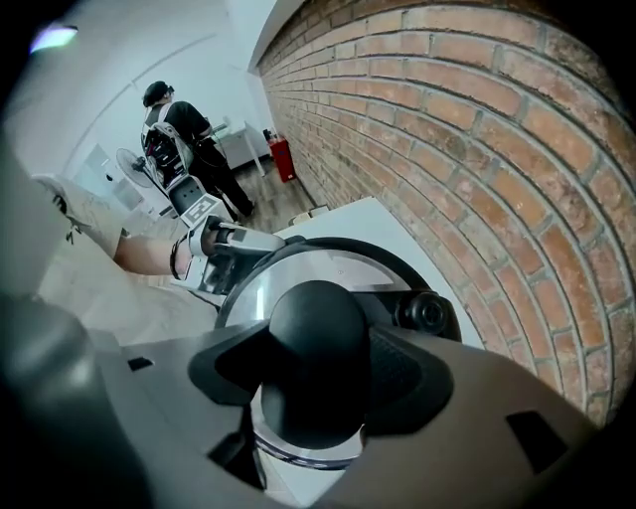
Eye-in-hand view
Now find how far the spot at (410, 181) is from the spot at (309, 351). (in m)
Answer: ~0.41 metres
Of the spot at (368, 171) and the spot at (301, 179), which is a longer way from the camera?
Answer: the spot at (301, 179)
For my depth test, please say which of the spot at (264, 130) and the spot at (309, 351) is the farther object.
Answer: the spot at (264, 130)
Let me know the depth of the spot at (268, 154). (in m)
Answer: ~2.19 metres
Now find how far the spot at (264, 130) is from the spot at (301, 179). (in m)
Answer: ~0.80 metres
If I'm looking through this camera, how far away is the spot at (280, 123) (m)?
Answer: ~1.40 metres
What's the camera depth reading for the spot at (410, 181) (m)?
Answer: ~0.33 metres
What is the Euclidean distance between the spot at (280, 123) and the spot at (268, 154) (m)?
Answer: ~0.89 metres
